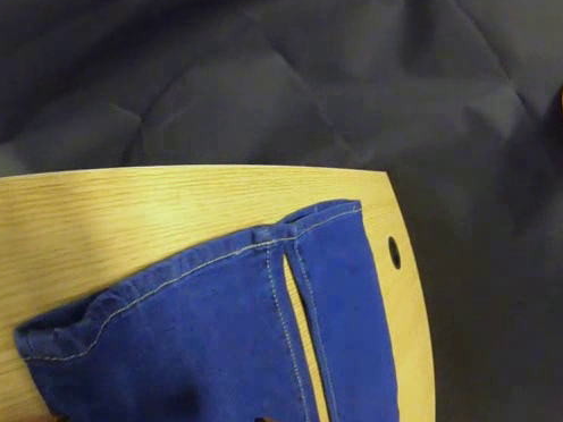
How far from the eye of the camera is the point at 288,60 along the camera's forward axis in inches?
23.87

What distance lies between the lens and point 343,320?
0.311 m

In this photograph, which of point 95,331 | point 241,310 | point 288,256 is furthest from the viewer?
point 288,256

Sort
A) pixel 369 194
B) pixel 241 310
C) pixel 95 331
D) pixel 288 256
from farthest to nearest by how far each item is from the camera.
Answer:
pixel 369 194, pixel 288 256, pixel 241 310, pixel 95 331

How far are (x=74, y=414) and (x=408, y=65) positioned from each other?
0.710m

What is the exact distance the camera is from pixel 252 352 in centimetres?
20.7

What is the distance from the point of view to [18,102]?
0.526 meters

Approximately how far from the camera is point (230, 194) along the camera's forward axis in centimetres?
24.1

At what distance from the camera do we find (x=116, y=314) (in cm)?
14.2

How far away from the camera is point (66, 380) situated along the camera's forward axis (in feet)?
0.364

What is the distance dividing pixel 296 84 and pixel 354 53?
130 mm

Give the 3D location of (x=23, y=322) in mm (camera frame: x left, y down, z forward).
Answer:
(98, 47, 107)

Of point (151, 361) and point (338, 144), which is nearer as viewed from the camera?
point (151, 361)

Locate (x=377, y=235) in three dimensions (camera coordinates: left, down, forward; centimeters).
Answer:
(-12.5, 3.1, 45.9)

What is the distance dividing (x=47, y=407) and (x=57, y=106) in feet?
2.314

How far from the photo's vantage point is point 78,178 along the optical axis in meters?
0.155

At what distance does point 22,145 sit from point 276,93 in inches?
23.10

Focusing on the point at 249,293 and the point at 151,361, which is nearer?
the point at 151,361

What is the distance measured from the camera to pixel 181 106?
66.2cm

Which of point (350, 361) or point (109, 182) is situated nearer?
point (109, 182)

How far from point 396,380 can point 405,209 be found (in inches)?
15.51

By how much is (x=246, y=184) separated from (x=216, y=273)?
0.086 meters

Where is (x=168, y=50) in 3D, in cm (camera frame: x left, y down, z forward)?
(16.9, -32.9, 56.5)
